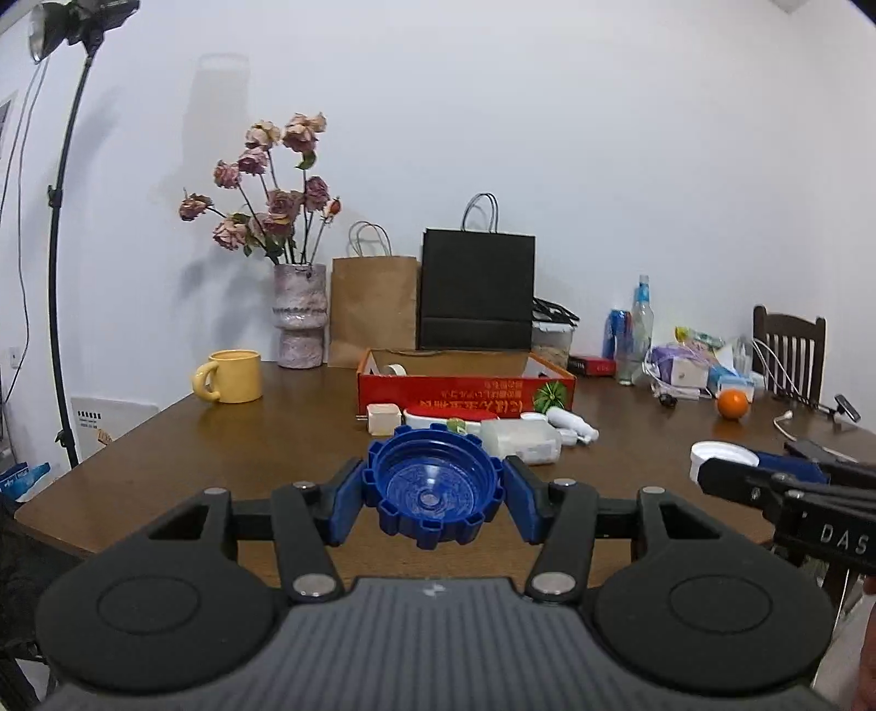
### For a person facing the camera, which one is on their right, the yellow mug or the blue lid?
the yellow mug

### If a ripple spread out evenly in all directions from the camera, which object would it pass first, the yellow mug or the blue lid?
the blue lid

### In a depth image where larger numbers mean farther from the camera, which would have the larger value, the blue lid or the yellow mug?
the yellow mug

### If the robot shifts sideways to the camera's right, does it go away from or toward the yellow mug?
away from

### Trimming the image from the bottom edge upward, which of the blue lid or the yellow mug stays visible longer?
the yellow mug

